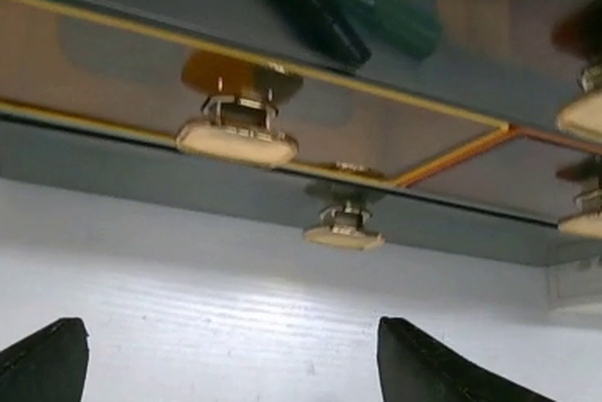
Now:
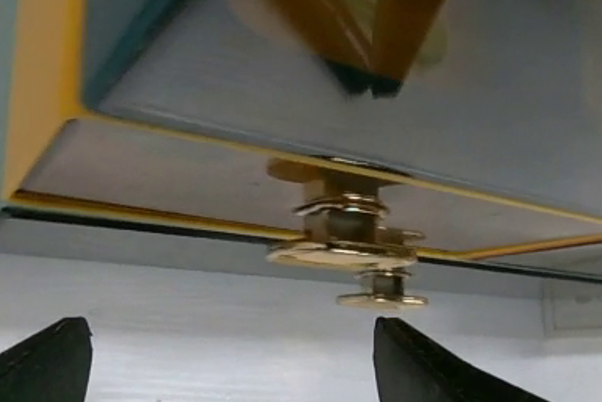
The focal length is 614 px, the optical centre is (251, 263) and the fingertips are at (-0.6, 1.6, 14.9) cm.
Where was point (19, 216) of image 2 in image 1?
[0, 119]
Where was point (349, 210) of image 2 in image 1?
[241, 104]
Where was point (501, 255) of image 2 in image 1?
[430, 176]
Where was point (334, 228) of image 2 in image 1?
[228, 120]
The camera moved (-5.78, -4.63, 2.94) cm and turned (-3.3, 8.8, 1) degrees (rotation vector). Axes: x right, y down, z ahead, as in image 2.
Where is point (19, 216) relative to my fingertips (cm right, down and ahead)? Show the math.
In image 1: (0, 119)
Lens distortion: small
Without the rotation = (0, 119) rotated by (3.3, -8.8, -1) degrees = (-127, 73)
Parallax in x = -127 - 19 = -146 px
Pixels from centre = -127 - 251 = -378 px
Depth = (focal length * move right - pixels from centre * move ahead) / parallax = (614 * (-5.78) - (-378) * 2.94) / (-146) = (-3548.92 - (-1111.32)) / (-146) = -2437.6 / (-146) = 16.7 cm
Right of the camera = (x - centre x) * depth / focal length = (19 - 251) * 16.7 / 614 = -6.3 cm
Down from the camera = (y - centre y) * depth / focal length = (216 - 263) * 16.7 / 614 = -1.3 cm
Offset = (right, down, depth) - fingertips = (-6.3, -1.3, 16.7) - (-0.6, 1.6, 14.9) = (-5.7, -2.9, 1.8) cm
If I closed now, would that point be between the fingertips? no
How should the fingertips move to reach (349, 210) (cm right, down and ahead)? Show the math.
In image 1: (241, 104)
Lens distortion: small
Without the rotation = (241, 104) rotated by (3.3, -8.8, -1) degrees = (141, 64)
Parallax in x = 141 - 349 = -208 px
Pixels from centre = 141 - 251 = -110 px
Depth = (focal length * move right - pixels from centre * move ahead) / parallax = (614 * (-5.78) - (-110) * 2.94) / (-208) = (-3548.92 - (-323.4)) / (-208) = -3225.52 / (-208) = 15.5 cm
Right of the camera = (x - centre x) * depth / focal length = (349 - 251) * 15.5 / 614 = 2.5 cm
Down from the camera = (y - centre y) * depth / focal length = (210 - 263) * 15.5 / 614 = -1.3 cm
Offset = (right, down, depth) - fingertips = (2.5, -1.3, 15.5) - (-0.6, 1.6, 14.9) = (3.1, -2.9, 0.6) cm
If I closed now, would that point be between the fingertips? no
